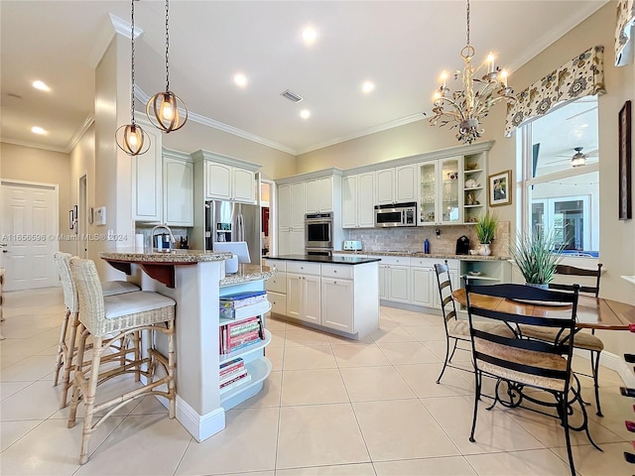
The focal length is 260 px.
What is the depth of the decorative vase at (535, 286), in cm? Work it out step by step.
Edge pixels: (525, 285), (549, 285)
Actual size ≈ 15.8 cm
Size in pixels = 549 − 525 = 24 px
Distance = focal length × actual size ÷ size in pixels = 260 × 15.8 ÷ 24 = 171.2 cm
